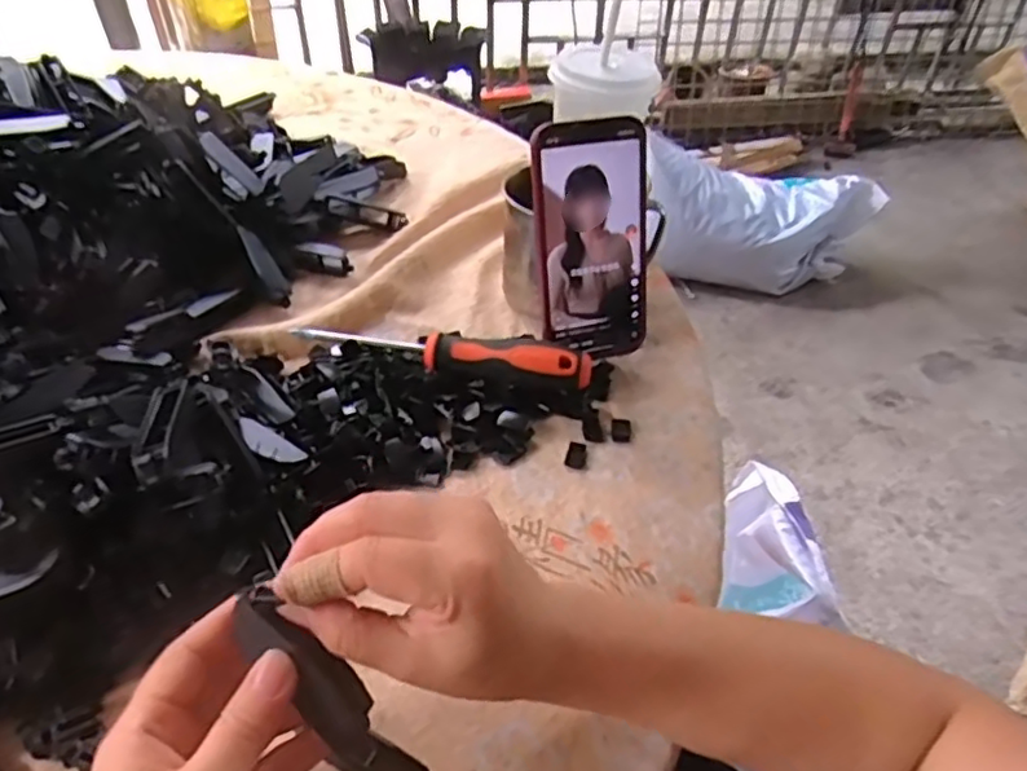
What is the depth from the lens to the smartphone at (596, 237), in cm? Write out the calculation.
Opposite edges: (588, 120), (596, 358)
Physical span parallel to the image plane ≈ 16.1 cm
Span in pixels = √((596 - 588)² + (358 - 120)²) = 238 px
Focal length ≈ 720 px
Distance from the camera = focal length × physical span / span in pixels = 720 × 16.1 / 238 = 48.7 cm
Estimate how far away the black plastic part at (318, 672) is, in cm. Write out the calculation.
Opposite edges: (237, 597), (373, 749)
Physical span parallel to the image plane ≈ 7.7 cm
Span in pixels = √((373 - 237)² + (749 - 597)²) = 204 px
Distance from the camera = focal length × physical span / span in pixels = 720 × 7.7 / 204 = 27.2 cm
